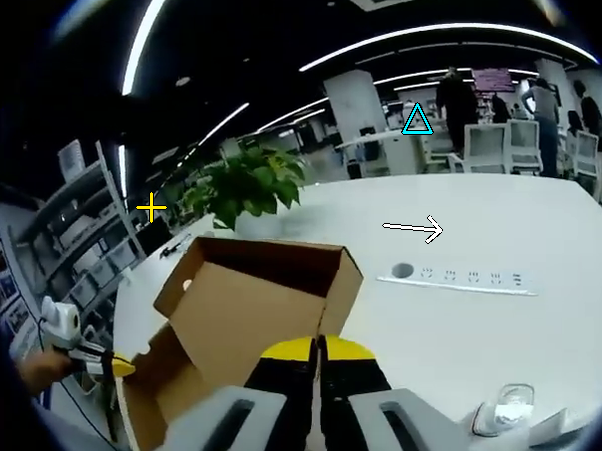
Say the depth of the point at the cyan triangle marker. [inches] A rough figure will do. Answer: 164 inches
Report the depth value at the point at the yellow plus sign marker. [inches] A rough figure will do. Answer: 194 inches
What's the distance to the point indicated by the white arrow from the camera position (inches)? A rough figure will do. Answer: 15 inches
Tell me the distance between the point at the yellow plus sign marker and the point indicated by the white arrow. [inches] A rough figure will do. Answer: 254 inches
